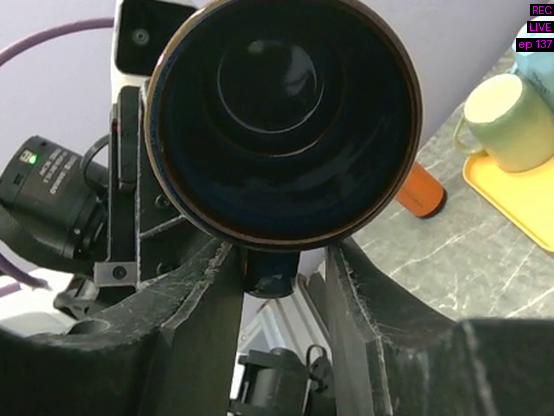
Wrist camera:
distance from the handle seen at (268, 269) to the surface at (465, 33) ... 74.4 cm
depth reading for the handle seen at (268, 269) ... 13.6 cm
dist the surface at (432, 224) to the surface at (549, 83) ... 22.6 cm
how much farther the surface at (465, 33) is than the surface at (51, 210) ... 47.0 cm
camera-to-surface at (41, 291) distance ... 41.2 cm
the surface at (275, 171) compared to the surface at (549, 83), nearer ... the surface at (275, 171)
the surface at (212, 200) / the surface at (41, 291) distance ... 34.3 cm
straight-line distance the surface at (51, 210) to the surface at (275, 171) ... 19.1 cm
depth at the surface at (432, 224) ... 65.9 cm
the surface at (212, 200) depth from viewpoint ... 12.4 cm
